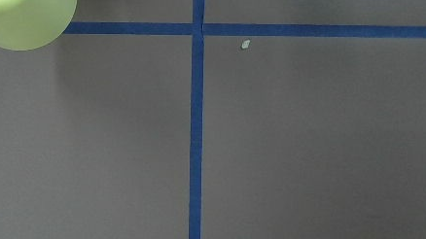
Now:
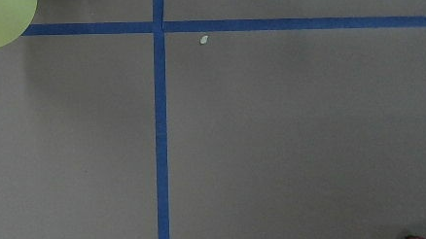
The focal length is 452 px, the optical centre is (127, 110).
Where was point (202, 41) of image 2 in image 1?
[244, 46]
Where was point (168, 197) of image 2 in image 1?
[201, 208]
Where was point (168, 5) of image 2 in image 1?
[209, 6]
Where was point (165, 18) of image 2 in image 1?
[206, 20]
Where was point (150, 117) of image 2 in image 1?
[185, 123]
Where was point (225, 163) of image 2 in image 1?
[261, 175]
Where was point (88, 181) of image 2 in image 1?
[118, 187]
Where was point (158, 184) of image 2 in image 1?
[190, 193]
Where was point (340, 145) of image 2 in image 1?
[385, 161]
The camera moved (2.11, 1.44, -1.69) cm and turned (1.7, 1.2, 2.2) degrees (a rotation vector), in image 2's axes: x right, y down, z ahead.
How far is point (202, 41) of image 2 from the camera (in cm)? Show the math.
Same point in image 1: (244, 46)
Lens distortion: small
Without the rotation = (244, 46) rotated by (-1.7, -1.2, -2.2) degrees = (231, 56)
Disparity in x = 231 - 202 = 29 px
Pixels from centre = 231 - 127 = 104 px
Depth = (focal length * move right - pixels from centre * move ahead) / disparity = (452 * 2.11 - 104 * (-1.69)) / 29 = (953.72 - (-175.76)) / 29 = 1129.48 / 29 = 38.9 cm
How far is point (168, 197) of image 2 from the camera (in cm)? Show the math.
Same point in image 1: (201, 208)
Lens distortion: small
Without the rotation = (201, 208) rotated by (-1.7, -1.2, -2.2) degrees = (196, 219)
Disparity in x = 196 - 168 = 28 px
Pixels from centre = 196 - 127 = 69 px
Depth = (focal length * move right - pixels from centre * move ahead) / disparity = (452 * 2.11 - 69 * (-1.69)) / 28 = (953.72 - (-116.61)) / 28 = 1070.33 / 28 = 38.2 cm
